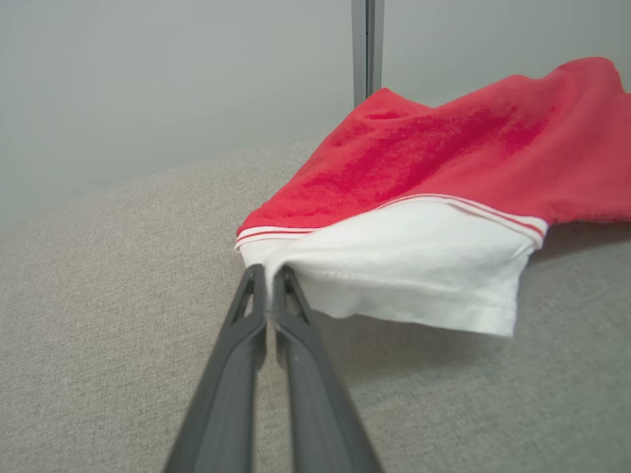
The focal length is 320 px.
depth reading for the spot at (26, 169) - 57 centimeters
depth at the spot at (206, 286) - 22 centimeters
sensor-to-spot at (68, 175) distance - 60 centimeters
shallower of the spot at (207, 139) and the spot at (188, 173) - the spot at (188, 173)
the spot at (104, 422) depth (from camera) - 16 centimeters
